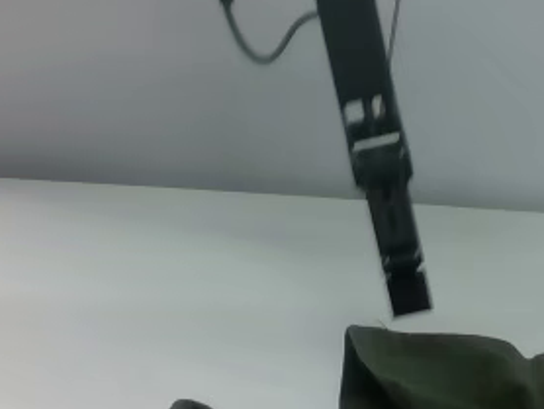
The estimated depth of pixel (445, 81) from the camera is 35 inches.
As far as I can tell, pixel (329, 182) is 36 inches from the camera.
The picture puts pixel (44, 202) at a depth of 32 inches.
